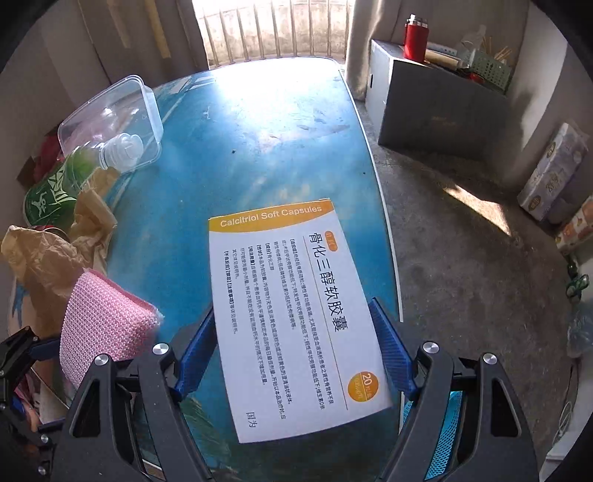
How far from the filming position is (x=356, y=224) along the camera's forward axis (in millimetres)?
158

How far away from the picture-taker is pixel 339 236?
0.401 ft

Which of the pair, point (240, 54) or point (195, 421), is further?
point (240, 54)

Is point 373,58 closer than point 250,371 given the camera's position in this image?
No

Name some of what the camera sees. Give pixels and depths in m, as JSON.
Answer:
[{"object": "capsule box", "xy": [282, 297], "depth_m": 0.107}, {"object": "table", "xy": [259, 129], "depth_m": 0.216}]

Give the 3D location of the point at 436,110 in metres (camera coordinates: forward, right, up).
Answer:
(0.646, 0.555, 0.525)

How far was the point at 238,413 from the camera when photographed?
78 mm

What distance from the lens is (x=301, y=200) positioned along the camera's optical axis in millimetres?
169

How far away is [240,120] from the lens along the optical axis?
0.23 meters

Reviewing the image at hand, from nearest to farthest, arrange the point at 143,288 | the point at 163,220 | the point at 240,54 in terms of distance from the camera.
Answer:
the point at 143,288, the point at 163,220, the point at 240,54

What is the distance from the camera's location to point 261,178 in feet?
0.60

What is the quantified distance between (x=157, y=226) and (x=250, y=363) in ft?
0.47

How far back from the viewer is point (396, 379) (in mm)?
73

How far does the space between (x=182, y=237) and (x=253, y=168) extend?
0.273 ft

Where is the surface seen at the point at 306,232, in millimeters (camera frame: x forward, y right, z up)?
(126, 7, 7)

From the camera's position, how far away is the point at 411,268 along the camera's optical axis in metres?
0.62

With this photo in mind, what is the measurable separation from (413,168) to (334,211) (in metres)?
0.86
